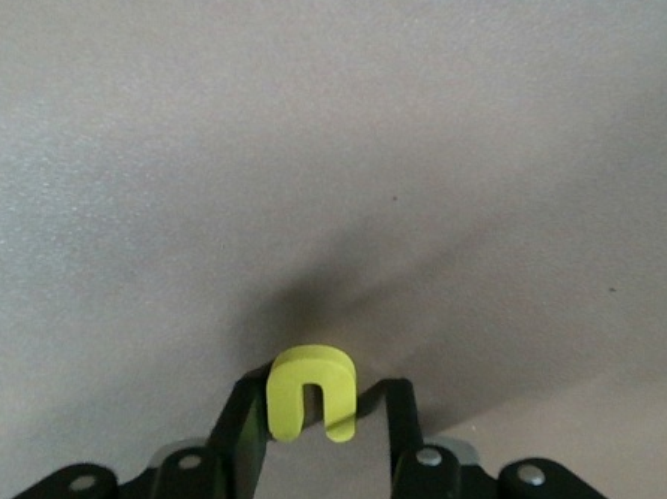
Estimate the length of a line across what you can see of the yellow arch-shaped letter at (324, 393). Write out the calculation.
True size ≈ 2.3 cm
Opposite edges: (266, 393), (356, 393)
Apparent size = 356 - 266 = 90 px
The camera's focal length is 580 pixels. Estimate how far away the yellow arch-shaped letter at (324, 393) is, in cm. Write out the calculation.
Distance from the camera = focal length · true size / apparent size = 580 · 2.3 / 90 = 14.8 cm
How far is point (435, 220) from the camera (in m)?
0.146
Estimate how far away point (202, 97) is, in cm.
14.0
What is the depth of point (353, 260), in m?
0.149
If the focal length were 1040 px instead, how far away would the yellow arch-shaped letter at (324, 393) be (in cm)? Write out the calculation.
Distance from the camera = focal length · true size / apparent size = 1040 · 2.3 / 90 = 26.6 cm
